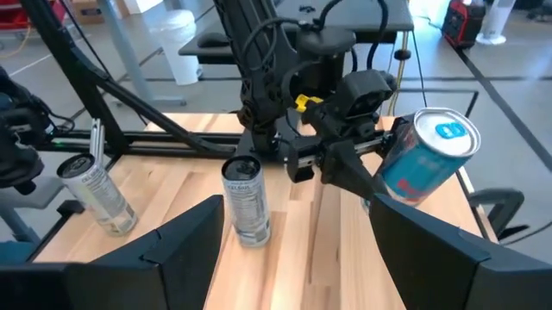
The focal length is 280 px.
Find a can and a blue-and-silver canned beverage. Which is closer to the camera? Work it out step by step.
Can: pixel (83, 175), depth ≈ 41.1 cm
Blue-and-silver canned beverage: pixel (437, 143), depth ≈ 21.3 cm
Comparison: 21.3 < 41.1
Closer to the camera: blue-and-silver canned beverage
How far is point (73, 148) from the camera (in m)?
0.71
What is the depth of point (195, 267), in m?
0.08
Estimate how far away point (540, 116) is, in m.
1.96
